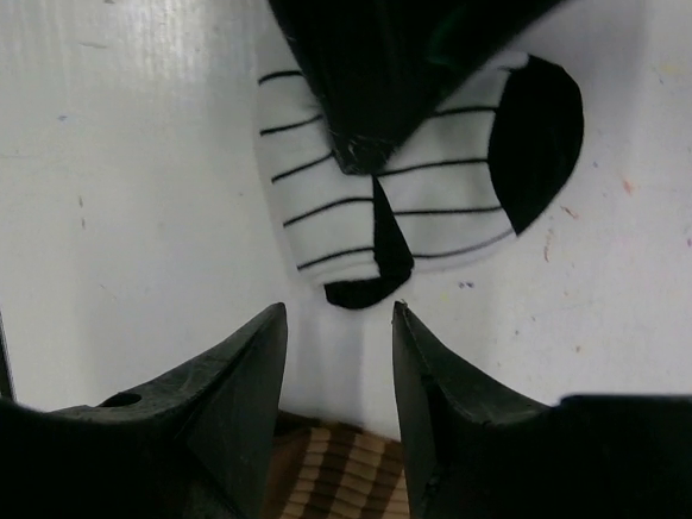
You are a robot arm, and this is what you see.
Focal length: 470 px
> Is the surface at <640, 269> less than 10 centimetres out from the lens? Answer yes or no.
No
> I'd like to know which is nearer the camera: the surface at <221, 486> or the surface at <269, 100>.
The surface at <221, 486>
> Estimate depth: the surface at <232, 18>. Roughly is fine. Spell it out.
Sixteen centimetres
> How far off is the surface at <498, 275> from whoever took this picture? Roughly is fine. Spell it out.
Nineteen centimetres
